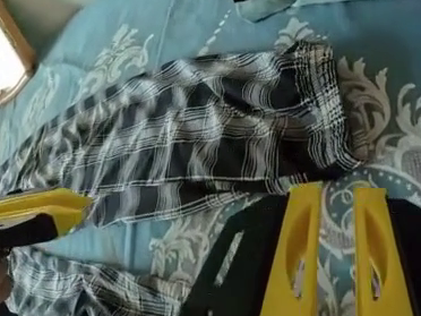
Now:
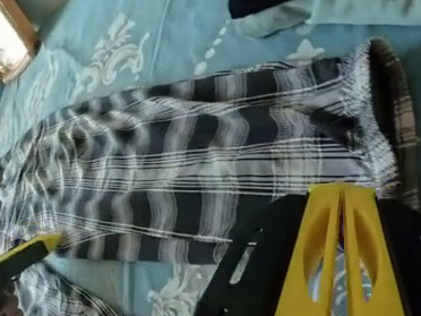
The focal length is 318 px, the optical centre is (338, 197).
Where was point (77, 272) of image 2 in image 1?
[77, 245]
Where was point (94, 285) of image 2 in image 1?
[94, 252]
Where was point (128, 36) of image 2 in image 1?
[132, 40]
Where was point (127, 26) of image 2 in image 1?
[130, 33]
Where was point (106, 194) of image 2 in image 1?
[112, 166]
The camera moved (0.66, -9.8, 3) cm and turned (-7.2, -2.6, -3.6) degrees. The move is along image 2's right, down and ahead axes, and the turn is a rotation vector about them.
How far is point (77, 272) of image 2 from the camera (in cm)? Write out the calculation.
Match in image 1: (77, 245)
Lens distortion: too large to triangulate
Depth: about 32.8 cm
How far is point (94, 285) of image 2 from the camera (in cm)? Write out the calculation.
Match in image 1: (94, 252)
Lens distortion: too large to triangulate
Depth: about 30.8 cm
